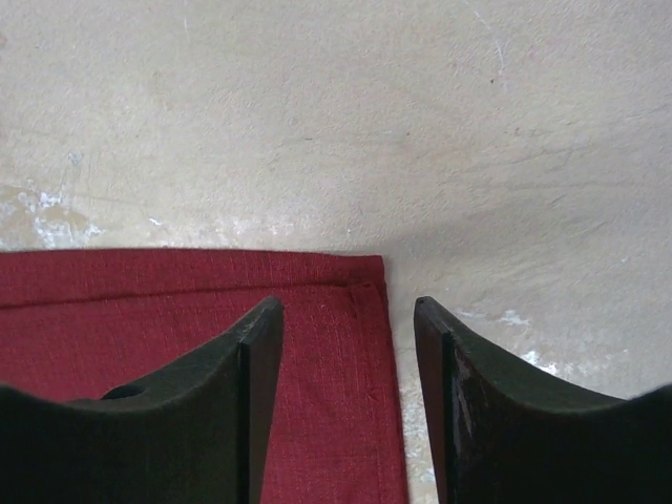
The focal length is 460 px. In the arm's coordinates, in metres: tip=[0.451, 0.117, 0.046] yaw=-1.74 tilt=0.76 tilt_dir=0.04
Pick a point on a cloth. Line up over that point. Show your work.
Cloth: pixel (58, 322)
Where the gripper would land: (364, 284)
Gap right in the picture ≈ -0.142 m
Gap up in the picture ≈ -0.023 m
Picture right, in the arm's axes = (cos(yaw), sin(yaw)) = (cos(-1.74), sin(-1.74)) = (-0.168, -0.986)
Picture up, in the arm's axes = (-sin(yaw), cos(yaw)) = (0.986, -0.168)
Move = gap right × picture right + gap up × picture up = -0.142 × (-0.168, -0.986) + (-0.023) × (0.986, -0.168) = (0.001, 0.144) m
Goal = tip + move = (0.451, 0.117) + (0.001, 0.144) = (0.452, 0.261) m
Length of the move = √(0.001² + 0.144²) = 0.144 m
Lined up to begin with (within 0.02 m)? 0.144 ≥ 0.02, so no
